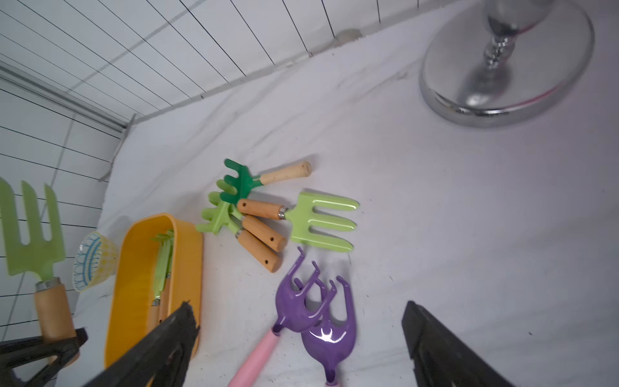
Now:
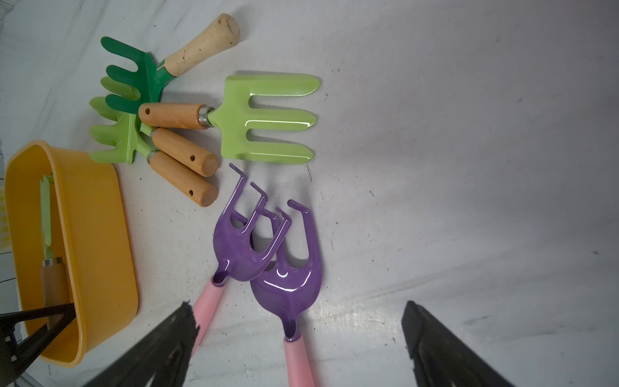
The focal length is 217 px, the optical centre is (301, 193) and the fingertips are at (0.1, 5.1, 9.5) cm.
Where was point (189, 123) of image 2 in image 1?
[271, 215]
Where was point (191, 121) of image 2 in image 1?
[273, 215]
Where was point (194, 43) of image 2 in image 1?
[284, 171]
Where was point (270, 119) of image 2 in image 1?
[325, 221]
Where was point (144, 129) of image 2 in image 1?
[235, 213]
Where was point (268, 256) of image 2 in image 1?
[317, 314]
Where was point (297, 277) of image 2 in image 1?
[338, 332]
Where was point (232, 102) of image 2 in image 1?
[301, 207]
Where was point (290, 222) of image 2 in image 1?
[336, 291]
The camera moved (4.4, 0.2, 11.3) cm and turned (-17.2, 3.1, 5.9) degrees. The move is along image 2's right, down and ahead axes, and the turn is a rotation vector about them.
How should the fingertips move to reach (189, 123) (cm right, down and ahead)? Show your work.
Same point in image 1: (271, 215)
Lens distortion: small
Without the rotation = (271, 215) rotated by (17.2, -3.1, -5.9) degrees = (257, 153)
Disparity in x = 257 - 189 = 68 px
Pixels from centre = 257 - 301 = -44 px
Depth = (focal length * move right - pixels from centre * move ahead) / disparity = (217 * 4.4 - (-44) * 11.3) / 68 = (954.8 - (-497.2)) / 68 = 1452 / 68 = 21.4 cm
Right of the camera ≈ -11.0 cm
Down from the camera ≈ -6.4 cm
Offset = (right, down, depth) - fingertips = (-11.0, -6.4, 21.4) - (0.1, 5.1, 9.5) = (-11.1, -11.5, 11.9) cm
Between the fingers? no
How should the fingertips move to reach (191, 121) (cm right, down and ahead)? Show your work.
Same point in image 1: (273, 215)
Lens distortion: small
Without the rotation = (273, 215) rotated by (17.2, -3.1, -5.9) degrees = (260, 153)
Disparity in x = 260 - 191 = 69 px
Pixels from centre = 260 - 301 = -41 px
Depth = (focal length * move right - pixels from centre * move ahead) / disparity = (217 * 4.4 - (-41) * 11.3) / 69 = (954.8 - (-463.3)) / 69 = 1418.1 / 69 = 20.6 cm
Right of the camera ≈ -10.4 cm
Down from the camera ≈ -6.4 cm
Offset = (right, down, depth) - fingertips = (-10.4, -6.4, 20.6) - (0.1, 5.1, 9.5) = (-10.5, -11.5, 11.1) cm
Between the fingers? no
